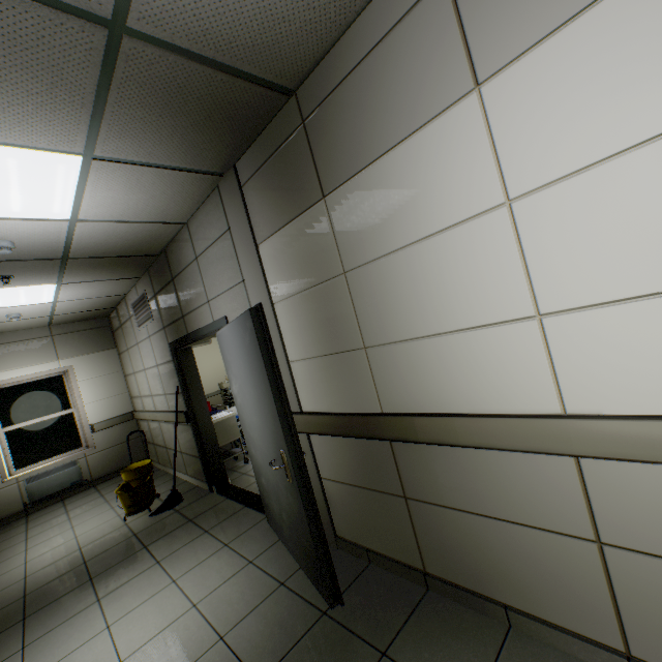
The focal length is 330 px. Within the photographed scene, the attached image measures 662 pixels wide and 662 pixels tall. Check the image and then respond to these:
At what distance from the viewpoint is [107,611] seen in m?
2.76

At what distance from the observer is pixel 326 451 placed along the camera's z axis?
2.64m

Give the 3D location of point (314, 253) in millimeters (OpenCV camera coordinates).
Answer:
(-111, -532, 2287)

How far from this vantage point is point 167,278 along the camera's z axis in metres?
4.33

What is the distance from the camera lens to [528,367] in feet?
4.83

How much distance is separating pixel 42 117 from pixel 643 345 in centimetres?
299

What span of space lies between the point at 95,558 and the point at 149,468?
129 cm

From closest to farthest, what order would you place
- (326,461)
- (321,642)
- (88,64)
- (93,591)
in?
(88,64)
(321,642)
(326,461)
(93,591)

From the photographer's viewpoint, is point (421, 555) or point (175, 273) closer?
point (421, 555)

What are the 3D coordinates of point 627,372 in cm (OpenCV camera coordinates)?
(111, 16, 124)

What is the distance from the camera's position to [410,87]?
5.24ft

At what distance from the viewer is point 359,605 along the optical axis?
215cm

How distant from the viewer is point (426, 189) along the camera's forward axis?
164cm

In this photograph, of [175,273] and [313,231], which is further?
[175,273]

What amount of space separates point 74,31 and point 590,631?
3482 millimetres

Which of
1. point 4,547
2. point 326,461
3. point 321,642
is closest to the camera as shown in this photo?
point 321,642

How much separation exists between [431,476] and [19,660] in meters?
3.39

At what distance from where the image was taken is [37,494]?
593 centimetres

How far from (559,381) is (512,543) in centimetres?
92

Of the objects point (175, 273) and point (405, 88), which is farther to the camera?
point (175, 273)

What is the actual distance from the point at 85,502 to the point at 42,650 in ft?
12.6

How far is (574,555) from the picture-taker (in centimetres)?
149

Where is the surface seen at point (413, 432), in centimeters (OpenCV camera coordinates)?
(48, 60, 193)
